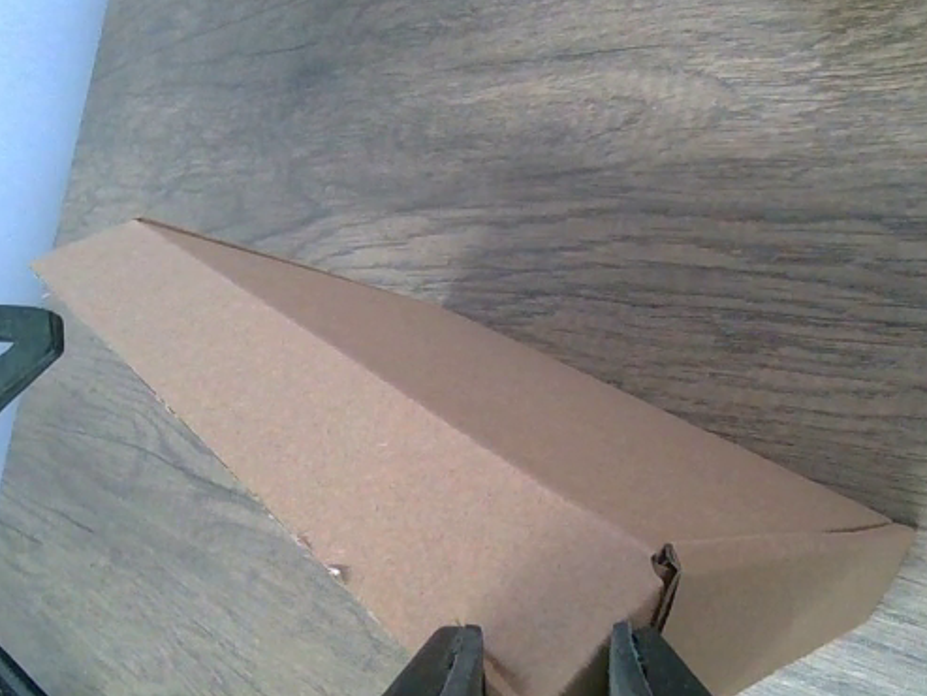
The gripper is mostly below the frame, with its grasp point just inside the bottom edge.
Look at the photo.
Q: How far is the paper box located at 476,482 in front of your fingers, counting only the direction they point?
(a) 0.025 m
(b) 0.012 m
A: a
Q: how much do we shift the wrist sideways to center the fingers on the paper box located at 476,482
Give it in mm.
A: Left: 11 mm
